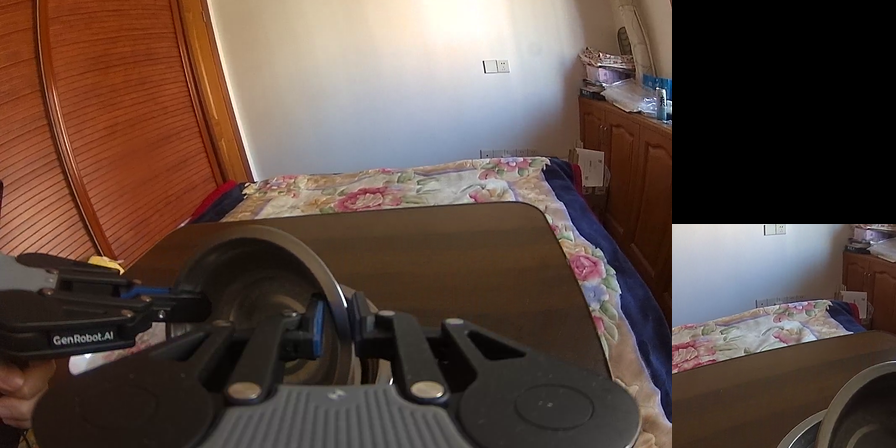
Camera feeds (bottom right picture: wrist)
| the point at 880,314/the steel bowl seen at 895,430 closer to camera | the steel bowl seen at 895,430 |
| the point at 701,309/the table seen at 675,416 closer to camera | the table seen at 675,416 |
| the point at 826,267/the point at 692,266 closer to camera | the point at 692,266 |
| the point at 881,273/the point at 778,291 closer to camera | the point at 881,273 |
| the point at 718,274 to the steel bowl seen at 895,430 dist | 6.4ft |
